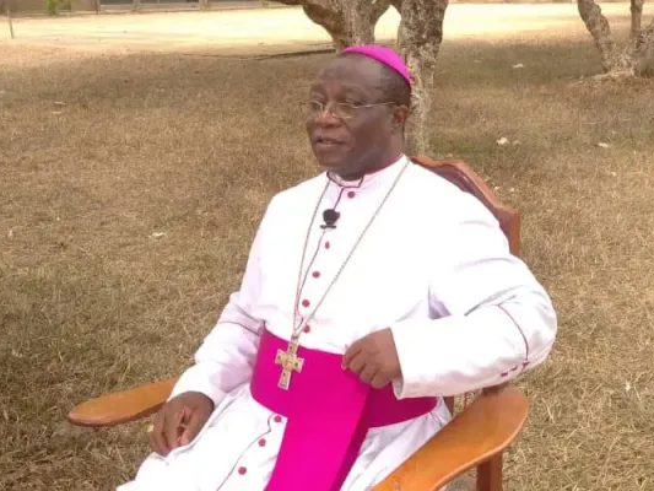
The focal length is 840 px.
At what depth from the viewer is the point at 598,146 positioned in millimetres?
7153

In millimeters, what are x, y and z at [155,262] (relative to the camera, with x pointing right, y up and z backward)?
(-1002, -97, -4897)

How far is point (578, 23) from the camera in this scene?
20.8 meters

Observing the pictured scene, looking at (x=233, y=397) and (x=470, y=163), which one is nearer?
(x=233, y=397)

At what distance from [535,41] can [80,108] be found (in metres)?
9.84

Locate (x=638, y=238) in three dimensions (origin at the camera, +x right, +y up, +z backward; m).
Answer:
(1.87, 0.04, -4.98)

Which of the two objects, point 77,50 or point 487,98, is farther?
point 77,50

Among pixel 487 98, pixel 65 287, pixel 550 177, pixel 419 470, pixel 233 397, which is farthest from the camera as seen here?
pixel 487 98

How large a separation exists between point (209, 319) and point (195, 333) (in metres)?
0.15

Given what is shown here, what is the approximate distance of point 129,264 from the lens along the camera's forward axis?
486 centimetres

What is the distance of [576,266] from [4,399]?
3.00m

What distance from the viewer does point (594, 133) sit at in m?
7.66

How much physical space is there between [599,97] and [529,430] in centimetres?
714

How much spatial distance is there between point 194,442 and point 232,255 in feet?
9.96

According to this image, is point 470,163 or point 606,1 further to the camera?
point 606,1

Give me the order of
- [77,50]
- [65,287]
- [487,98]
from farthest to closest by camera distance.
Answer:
[77,50] → [487,98] → [65,287]

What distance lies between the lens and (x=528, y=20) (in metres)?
22.8

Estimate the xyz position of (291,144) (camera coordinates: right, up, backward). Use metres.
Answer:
(-0.32, 0.90, -7.46)

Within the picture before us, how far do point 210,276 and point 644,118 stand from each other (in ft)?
17.6

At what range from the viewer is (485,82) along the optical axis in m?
10.9

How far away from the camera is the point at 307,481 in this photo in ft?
5.78

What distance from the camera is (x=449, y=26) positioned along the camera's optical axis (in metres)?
21.3

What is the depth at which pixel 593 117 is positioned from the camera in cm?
837
